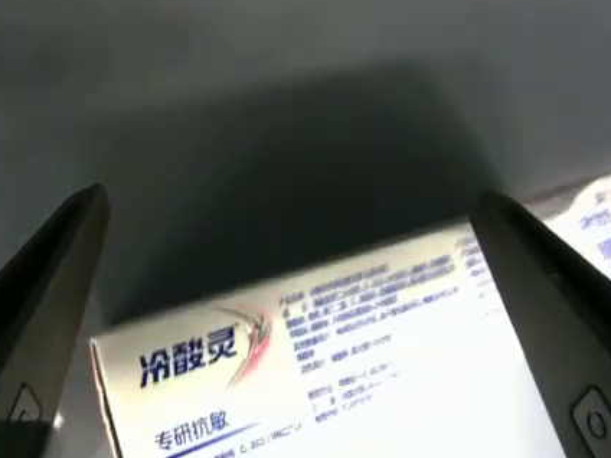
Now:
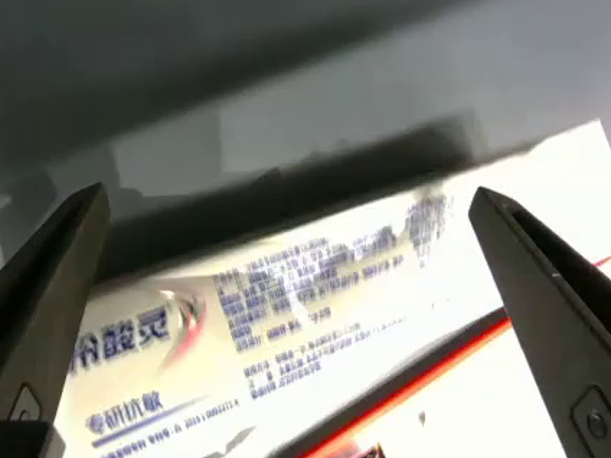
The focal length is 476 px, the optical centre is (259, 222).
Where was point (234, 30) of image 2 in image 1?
[303, 230]
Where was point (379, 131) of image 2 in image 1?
hidden
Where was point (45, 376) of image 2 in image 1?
on the gripper
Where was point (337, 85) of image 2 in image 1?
hidden
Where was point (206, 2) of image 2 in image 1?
[280, 202]
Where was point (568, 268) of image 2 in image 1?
on the gripper
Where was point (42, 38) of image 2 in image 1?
[121, 234]
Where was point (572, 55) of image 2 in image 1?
out of view
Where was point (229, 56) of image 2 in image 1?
[297, 256]
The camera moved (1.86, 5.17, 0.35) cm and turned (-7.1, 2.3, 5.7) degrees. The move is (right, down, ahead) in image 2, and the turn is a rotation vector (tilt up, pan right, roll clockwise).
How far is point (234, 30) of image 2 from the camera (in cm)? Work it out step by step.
Match in image 1: (303, 230)
Lens distortion: small
Corrected for the turn = (303, 230) rotated by (7.1, -2.3, -5.7) degrees = (282, 167)
Disparity in y = 167 - 30 = 137 px
Pixels from centre = 167 - 222 = -55 px
Depth = (focal length * move down - pixels from centre * move ahead) / disparity = (476 * 5.17 - (-55) * 0.35) / 137 = (2460.92 - (-19.25)) / 137 = 2480.17 / 137 = 18.1 cm
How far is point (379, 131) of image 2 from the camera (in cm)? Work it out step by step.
Match in image 1: hidden, so can't triangulate
Depth by eye ~ 19.8 cm
